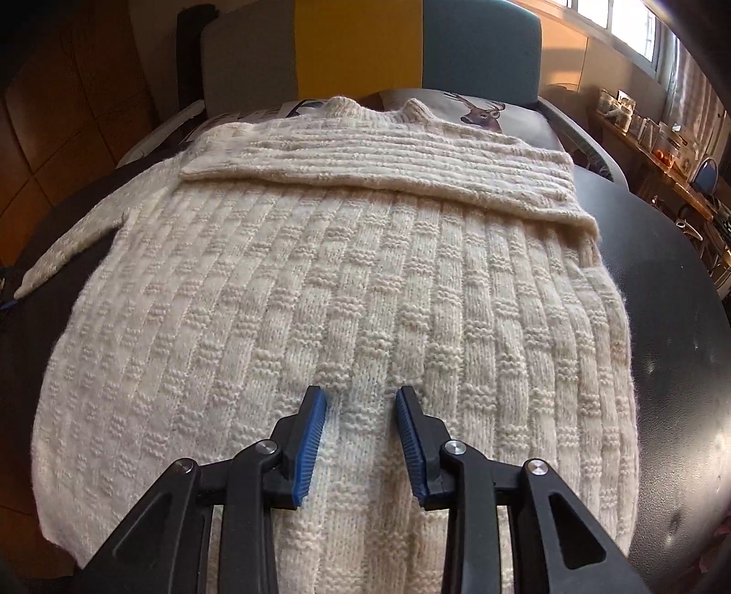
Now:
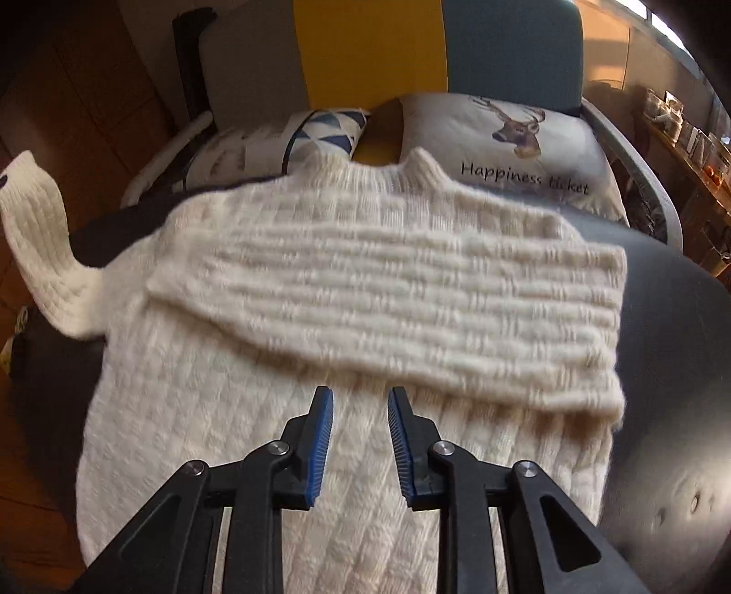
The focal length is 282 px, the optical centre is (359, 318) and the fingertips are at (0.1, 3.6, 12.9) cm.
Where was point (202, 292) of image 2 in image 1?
[248, 161]
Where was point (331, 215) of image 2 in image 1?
[351, 129]
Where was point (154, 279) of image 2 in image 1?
[190, 166]
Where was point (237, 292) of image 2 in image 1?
[283, 157]
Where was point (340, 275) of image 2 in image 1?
[370, 148]
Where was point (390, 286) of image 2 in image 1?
[409, 153]
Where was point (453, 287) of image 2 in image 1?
[452, 157]
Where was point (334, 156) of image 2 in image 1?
[350, 100]
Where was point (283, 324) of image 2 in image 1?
[330, 167]
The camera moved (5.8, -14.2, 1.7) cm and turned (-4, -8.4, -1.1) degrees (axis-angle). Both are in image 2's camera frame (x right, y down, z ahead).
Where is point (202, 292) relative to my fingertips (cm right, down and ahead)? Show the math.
In image 1: (248, 161)
Lens distortion: too large to triangulate
Depth ≈ 20.2 cm
Right of the camera ≈ -12.7 cm
Down from the camera ≈ -2.1 cm
Offset = (right, down, depth) - fingertips = (-12.7, -2.1, 20.2) - (0.1, 3.6, 12.9) = (-12.8, -5.7, 7.3) cm
Between the fingers? no
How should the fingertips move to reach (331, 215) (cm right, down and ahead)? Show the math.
In image 1: (351, 129)
Lens distortion: too large to triangulate
Depth ≈ 23.1 cm
Right of the camera ≈ -2.4 cm
Down from the camera ≈ -8.9 cm
Offset = (right, down, depth) - fingertips = (-2.4, -8.9, 23.1) - (0.1, 3.6, 12.9) = (-2.5, -12.5, 10.2) cm
Between the fingers? no
